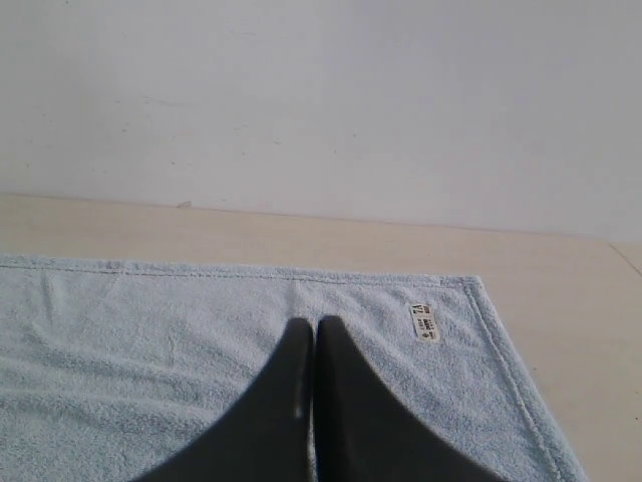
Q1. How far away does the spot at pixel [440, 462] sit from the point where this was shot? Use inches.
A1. About 2.5 inches.

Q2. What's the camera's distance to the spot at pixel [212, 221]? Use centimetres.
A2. 67.3 centimetres from the camera.

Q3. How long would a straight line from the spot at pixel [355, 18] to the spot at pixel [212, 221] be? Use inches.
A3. Roughly 12.5 inches.

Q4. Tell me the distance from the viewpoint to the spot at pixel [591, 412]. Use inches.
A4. Somewhere near 15.3 inches.

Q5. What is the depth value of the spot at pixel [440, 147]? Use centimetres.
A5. 64.1 centimetres from the camera.

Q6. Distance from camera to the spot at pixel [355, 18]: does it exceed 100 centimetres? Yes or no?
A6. no

